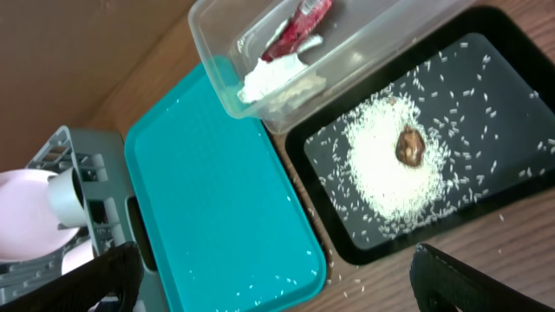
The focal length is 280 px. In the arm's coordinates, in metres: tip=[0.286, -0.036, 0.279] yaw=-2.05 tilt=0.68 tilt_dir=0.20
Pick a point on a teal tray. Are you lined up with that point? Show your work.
Teal tray: at (239, 258)
Going straight down, the gripper lands at: (380, 202)
Offset right in the image ~ -0.207 m
Offset up in the image ~ -0.095 m
Image right, in the arm's axes = (cos(yaw), sin(yaw)) = (cos(-2.05), sin(-2.05)) = (-0.461, -0.887)
Image up, in the arm's axes = (-sin(yaw), cos(yaw)) = (0.887, -0.461)
Move = offset right * image right + offset up * image up = -0.207 * (-0.461, -0.887) + (-0.095) * (0.887, -0.461) = (0.011, 0.227) m
New position = tip + move = (0.286, -0.036) + (0.011, 0.227) = (0.297, 0.191) m
Length of the move = sqrt(0.011**2 + 0.227**2) = 0.227 m
Lined up (within 0.02 m)? 0.227 >= 0.02, so no
